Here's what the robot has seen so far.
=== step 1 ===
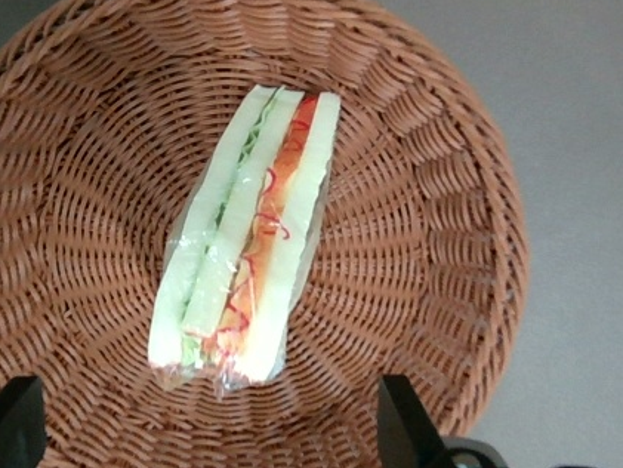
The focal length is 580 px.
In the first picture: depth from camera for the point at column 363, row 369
33.6 centimetres
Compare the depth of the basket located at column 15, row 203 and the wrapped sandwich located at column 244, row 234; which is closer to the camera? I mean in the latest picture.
the wrapped sandwich
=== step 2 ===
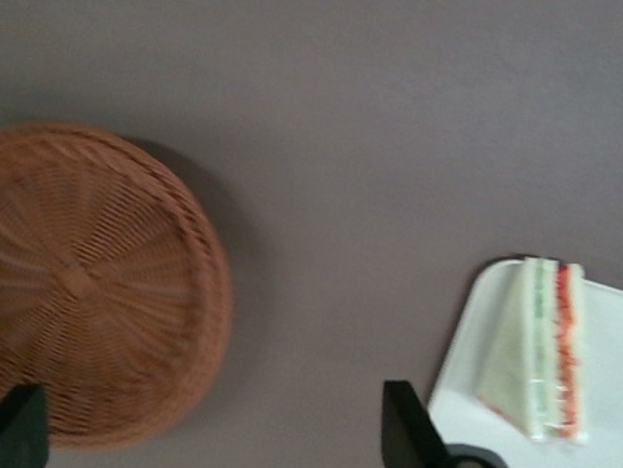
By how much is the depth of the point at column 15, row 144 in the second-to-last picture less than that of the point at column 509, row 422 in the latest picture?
26.5 centimetres
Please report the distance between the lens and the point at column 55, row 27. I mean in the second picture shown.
48.5 centimetres
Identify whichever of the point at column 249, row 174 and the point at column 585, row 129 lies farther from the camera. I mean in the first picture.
the point at column 585, row 129
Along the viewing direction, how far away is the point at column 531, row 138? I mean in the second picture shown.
48.9 centimetres
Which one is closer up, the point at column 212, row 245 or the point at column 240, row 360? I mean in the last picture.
the point at column 212, row 245
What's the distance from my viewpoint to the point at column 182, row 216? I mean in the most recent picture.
46.3 centimetres
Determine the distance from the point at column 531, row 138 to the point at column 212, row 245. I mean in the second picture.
28.3 centimetres
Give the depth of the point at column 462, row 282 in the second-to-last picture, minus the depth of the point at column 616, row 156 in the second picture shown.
-18.8 centimetres
